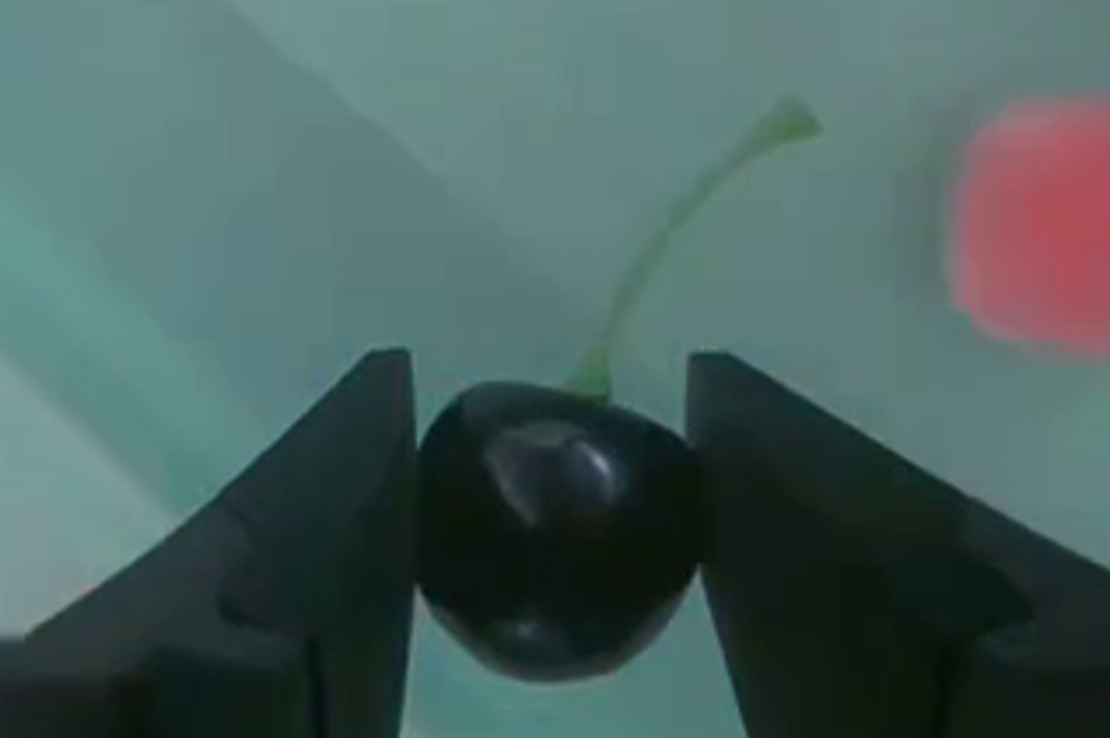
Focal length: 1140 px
The width of the dark cherry @ (558, 473) is 24 mm.
The estimated depth of the green stem from the camera is 162 mm.
The camera sees the dark cherry @ (558, 473) at a depth of 92 mm.
